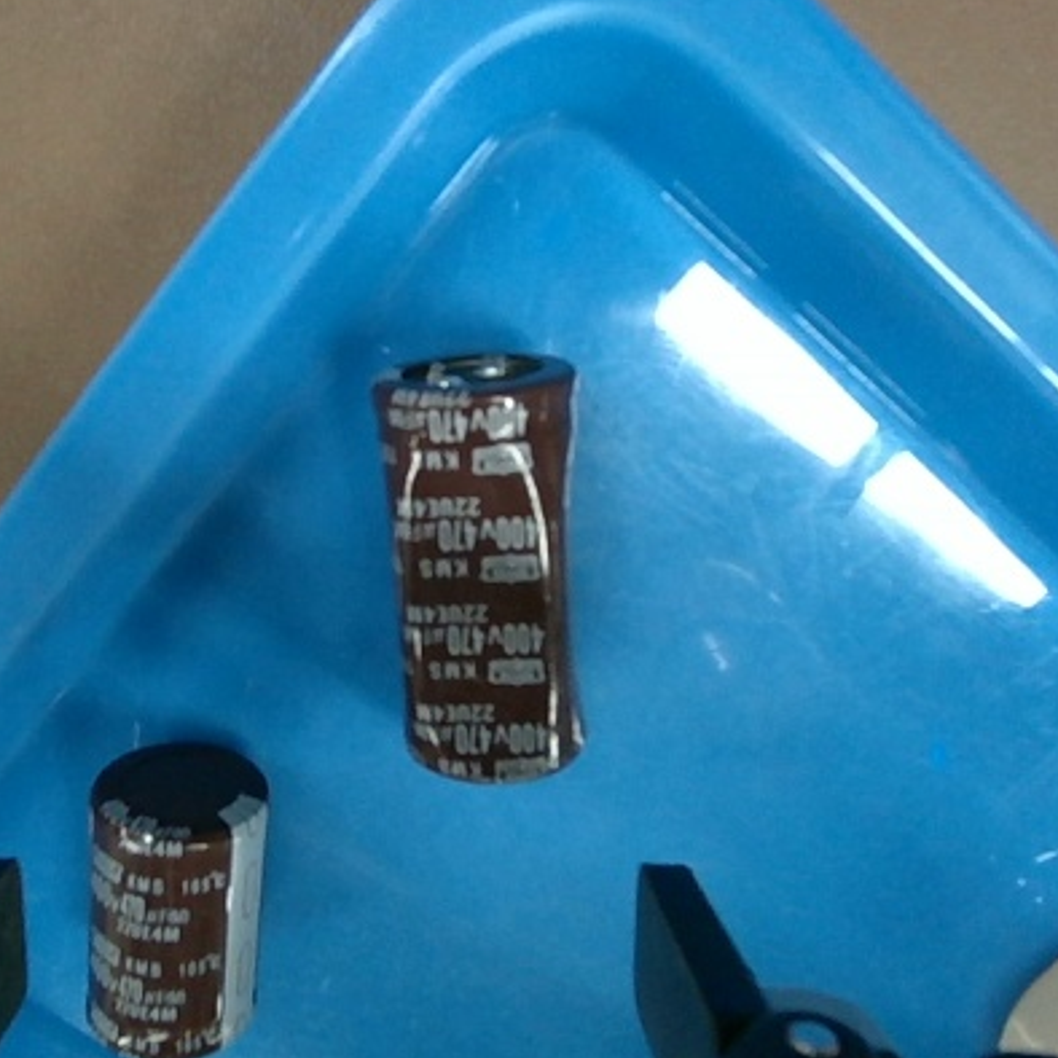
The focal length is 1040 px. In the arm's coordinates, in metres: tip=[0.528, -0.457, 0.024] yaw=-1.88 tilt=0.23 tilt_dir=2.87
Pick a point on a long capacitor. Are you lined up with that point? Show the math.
Long capacitor: pixel (482, 565)
Spot straight below the gripper: (338, 810)
Error right in the image ≈ 0.023 m
Error up in the image ≈ 0.058 m
Image right, in the arm's axes = (cos(yaw), sin(yaw)) = (cos(-1.88), sin(-1.88)) = (-0.304, -0.953)
Image up, in the arm's axes = (-sin(yaw), cos(yaw)) = (0.953, -0.304)
Move = error right * image right + error up * image up = 0.023 * (-0.304, -0.953) + 0.058 * (0.953, -0.304) = (0.048, -0.040) m
Target = tip + move = (0.528, -0.457) + (0.048, -0.040) = (0.576, -0.497) m
Distance to move = sqrt(0.048^2 + (-0.040)^2) = 0.062 m
Lined up (within 0.02 m)? 0.062 >= 0.02, so no
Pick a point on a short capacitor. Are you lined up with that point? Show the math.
Short capacitor: pixel (170, 895)
Spot straight below the gripper: (338, 810)
Error right in the image ≈ -0.026 m
Error up in the image ≈ 0.002 m
Image right, in the arm's axes = (cos(yaw), sin(yaw)) = (cos(-1.88), sin(-1.88)) = (-0.304, -0.953)
Image up, in the arm's axes = (-sin(yaw), cos(yaw)) = (0.953, -0.304)
Move = error right * image right + error up * image up = -0.026 * (-0.304, -0.953) + 0.002 * (0.953, -0.304) = (0.010, 0.024) m
Target = tip + move = (0.528, -0.457) + (0.010, 0.024) = (0.538, -0.433) m
Distance to move = sqrt(0.010^2 + 0.024^2) = 0.026 m
Lined up (within 0.02 m)? 0.026 >= 0.02, so no
